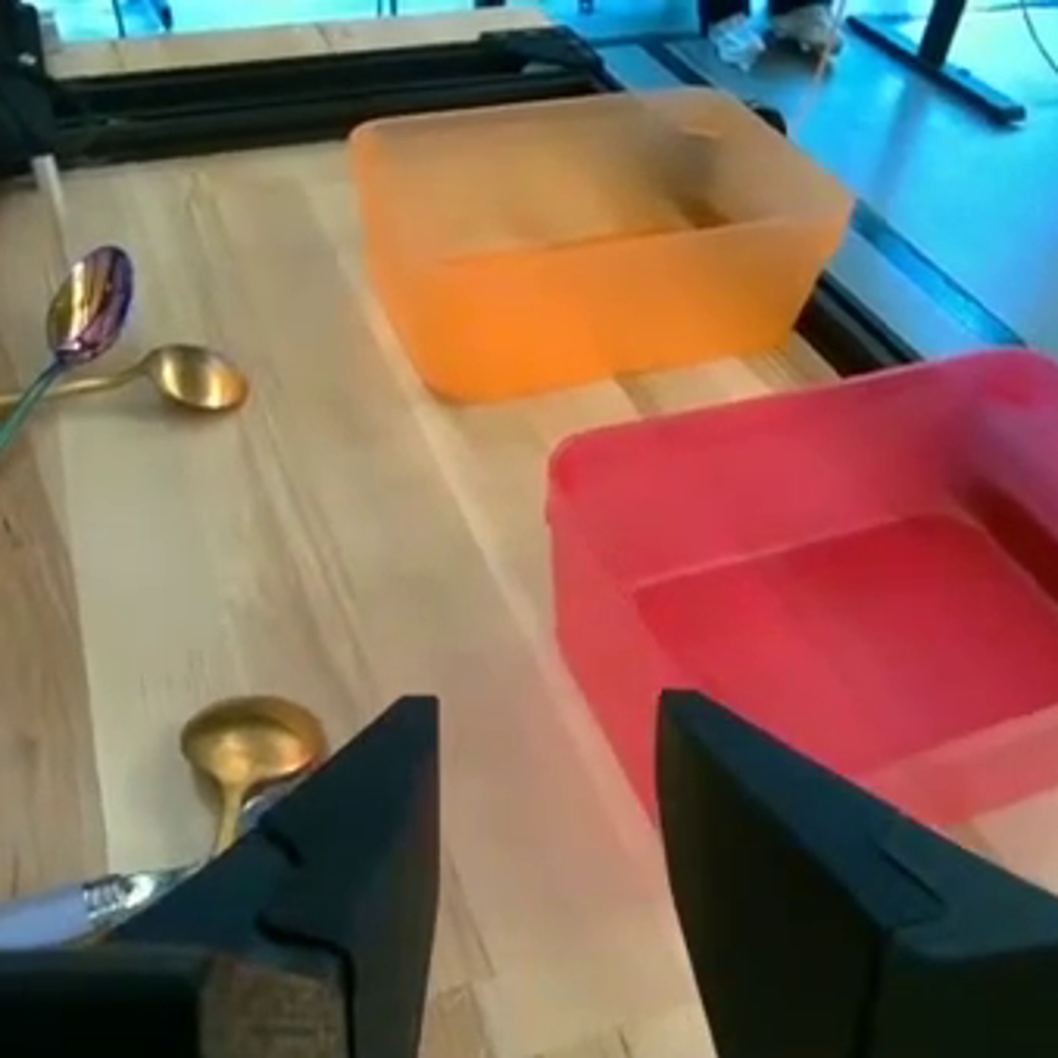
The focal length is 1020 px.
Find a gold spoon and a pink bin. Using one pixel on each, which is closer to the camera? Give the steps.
Gold spoon: at (254, 738), depth: about 28.9 cm
Pink bin: at (906, 557), depth: about 35.6 cm
Compare the depths: 28.9 < 35.6
Answer: gold spoon
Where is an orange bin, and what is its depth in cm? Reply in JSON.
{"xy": [578, 185], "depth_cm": 49.2}
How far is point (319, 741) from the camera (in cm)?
29.8
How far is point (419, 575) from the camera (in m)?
0.347
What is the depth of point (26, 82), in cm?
53.5
